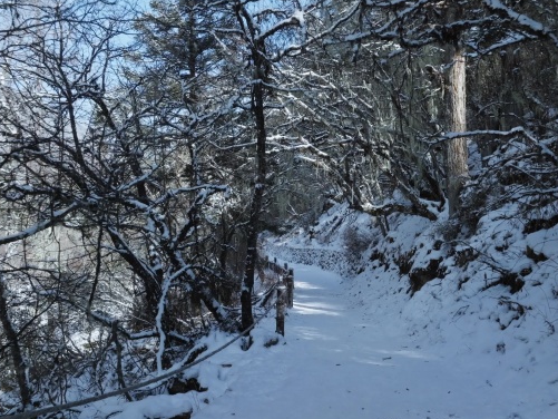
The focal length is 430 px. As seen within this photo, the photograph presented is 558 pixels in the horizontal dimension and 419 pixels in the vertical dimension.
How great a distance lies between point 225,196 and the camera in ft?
29.3

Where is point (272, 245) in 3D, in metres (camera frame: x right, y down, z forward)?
(-0.54, 3.17, 37.98)

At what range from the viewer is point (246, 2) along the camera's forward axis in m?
6.39

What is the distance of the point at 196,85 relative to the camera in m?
9.23

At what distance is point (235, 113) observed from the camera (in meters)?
9.29

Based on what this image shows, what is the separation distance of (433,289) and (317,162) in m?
5.46

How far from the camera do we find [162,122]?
24.4 feet

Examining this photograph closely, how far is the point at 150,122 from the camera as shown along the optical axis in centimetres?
826

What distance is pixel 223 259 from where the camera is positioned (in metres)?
9.03

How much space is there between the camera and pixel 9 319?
5.24 meters

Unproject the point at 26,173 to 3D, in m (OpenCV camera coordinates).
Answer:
(-2.82, -0.41, 5.08)

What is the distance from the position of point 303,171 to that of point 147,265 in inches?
390

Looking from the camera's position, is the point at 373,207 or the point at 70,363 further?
the point at 373,207

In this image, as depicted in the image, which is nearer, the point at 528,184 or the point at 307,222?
the point at 528,184

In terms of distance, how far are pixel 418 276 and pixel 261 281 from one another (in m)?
6.80

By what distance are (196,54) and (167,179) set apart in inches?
163

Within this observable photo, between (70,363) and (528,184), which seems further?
(528,184)

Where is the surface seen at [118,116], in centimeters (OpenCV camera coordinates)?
(-306, -178, 855)

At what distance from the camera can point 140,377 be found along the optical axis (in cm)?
659

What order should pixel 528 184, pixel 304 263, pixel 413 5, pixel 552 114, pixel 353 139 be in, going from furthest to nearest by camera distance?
pixel 304 263 > pixel 353 139 > pixel 552 114 > pixel 528 184 > pixel 413 5

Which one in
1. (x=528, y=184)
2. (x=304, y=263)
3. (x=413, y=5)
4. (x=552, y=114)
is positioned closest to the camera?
(x=413, y=5)

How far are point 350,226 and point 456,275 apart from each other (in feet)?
46.0

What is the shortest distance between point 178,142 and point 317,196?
9.54m
